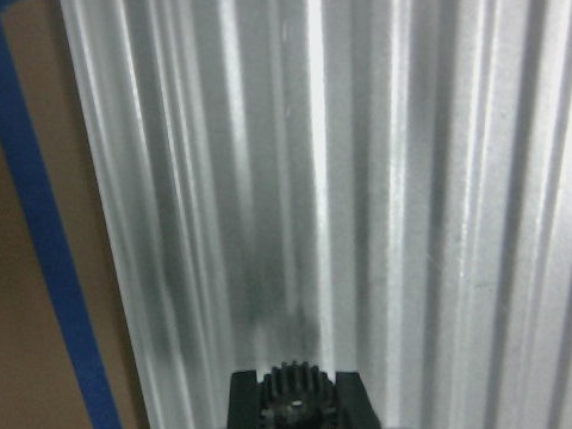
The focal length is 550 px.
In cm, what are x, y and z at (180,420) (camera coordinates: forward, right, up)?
(18.0, -3.4, -6.7)

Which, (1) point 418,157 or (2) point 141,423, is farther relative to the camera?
(2) point 141,423

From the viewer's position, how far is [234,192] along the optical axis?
149 mm

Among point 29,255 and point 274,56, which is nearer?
point 274,56

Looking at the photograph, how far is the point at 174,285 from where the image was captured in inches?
6.29

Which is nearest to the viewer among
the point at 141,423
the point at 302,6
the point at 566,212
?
the point at 302,6

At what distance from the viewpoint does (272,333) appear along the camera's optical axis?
0.549 ft

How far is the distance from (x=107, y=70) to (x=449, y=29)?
0.083 m

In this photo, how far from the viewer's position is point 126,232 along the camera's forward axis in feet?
0.496

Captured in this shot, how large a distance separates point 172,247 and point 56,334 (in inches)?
1.93

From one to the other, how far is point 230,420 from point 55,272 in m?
0.069

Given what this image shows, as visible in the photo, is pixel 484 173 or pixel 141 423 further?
pixel 141 423

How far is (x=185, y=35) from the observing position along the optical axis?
0.132 m

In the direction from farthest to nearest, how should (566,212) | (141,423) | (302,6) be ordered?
(141,423) → (566,212) → (302,6)

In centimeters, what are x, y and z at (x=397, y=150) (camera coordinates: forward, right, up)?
(14.5, 2.9, 1.7)

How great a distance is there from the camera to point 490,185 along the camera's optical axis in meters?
0.149

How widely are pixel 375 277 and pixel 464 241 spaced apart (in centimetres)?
2.6

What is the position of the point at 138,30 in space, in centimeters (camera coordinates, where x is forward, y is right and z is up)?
(13.1, -3.5, 4.4)

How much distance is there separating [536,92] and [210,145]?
82mm

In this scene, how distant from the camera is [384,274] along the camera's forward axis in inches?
6.30

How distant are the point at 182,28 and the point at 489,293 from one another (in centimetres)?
11.2

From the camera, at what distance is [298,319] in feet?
0.543

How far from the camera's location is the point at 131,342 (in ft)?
0.549
